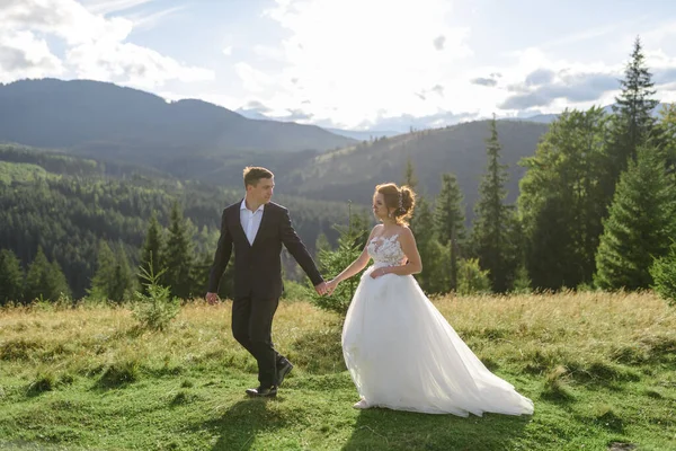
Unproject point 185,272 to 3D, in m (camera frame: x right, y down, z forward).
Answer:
(-13.76, 4.22, 47.75)

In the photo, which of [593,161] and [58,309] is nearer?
[58,309]

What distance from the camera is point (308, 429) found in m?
5.96

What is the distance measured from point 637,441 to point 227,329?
795 centimetres

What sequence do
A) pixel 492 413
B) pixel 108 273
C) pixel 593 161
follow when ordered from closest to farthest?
pixel 492 413 < pixel 593 161 < pixel 108 273

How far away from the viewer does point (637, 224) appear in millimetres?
24609

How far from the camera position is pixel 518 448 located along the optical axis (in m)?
5.45

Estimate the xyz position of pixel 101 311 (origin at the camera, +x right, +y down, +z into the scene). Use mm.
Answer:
(-6180, 2257, 13867)

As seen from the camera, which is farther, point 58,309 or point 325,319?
point 58,309

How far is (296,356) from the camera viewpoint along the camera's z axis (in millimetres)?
9492

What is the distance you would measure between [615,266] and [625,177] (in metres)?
4.56

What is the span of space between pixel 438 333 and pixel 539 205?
37.3 metres

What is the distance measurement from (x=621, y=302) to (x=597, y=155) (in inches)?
1219

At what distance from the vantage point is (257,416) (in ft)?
20.2

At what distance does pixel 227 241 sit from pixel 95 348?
467cm

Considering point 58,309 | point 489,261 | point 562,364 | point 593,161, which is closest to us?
point 562,364

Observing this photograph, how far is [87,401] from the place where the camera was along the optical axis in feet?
22.8

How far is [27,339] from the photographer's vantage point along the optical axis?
9.92 m

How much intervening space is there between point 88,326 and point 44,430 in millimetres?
5541

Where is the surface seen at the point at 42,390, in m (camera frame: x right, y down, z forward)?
(-4.32, 2.41, 7.74)

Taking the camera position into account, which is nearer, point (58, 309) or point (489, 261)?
point (58, 309)

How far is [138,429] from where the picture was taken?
616cm

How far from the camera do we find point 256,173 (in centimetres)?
659
